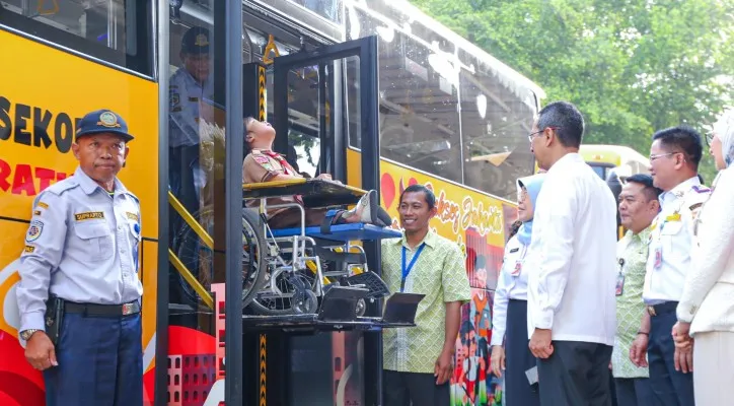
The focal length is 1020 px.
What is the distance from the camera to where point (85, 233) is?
3.95 m

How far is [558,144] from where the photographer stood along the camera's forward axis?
4.58 m

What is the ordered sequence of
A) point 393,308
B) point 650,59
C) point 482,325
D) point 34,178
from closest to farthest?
1. point 34,178
2. point 393,308
3. point 482,325
4. point 650,59

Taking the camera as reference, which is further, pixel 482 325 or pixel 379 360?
pixel 482 325

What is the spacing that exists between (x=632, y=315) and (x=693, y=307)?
2.33m

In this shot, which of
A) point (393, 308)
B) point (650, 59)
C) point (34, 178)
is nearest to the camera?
point (34, 178)

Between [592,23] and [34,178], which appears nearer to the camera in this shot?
[34,178]

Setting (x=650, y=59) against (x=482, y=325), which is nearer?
(x=482, y=325)

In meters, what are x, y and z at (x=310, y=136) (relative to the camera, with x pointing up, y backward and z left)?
(0.40, -6.16, 0.34)

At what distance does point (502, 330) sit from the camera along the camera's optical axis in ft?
20.5

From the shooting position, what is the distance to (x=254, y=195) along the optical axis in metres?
5.32

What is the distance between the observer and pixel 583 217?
14.3 feet

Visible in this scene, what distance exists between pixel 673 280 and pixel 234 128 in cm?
239

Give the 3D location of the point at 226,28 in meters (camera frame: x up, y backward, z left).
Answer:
(0.76, -4.46, 0.61)

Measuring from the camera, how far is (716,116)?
23.2 meters

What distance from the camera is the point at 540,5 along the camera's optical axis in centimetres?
2212

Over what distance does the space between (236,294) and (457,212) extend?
160 inches

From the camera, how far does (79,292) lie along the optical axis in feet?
12.8

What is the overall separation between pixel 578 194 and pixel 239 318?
1.53 m

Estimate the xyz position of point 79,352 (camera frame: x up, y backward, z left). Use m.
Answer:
(-0.57, -3.86, 1.09)

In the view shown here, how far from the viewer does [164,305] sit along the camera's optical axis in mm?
4262

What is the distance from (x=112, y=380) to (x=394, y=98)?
3936 millimetres

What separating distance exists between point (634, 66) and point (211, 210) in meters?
19.4
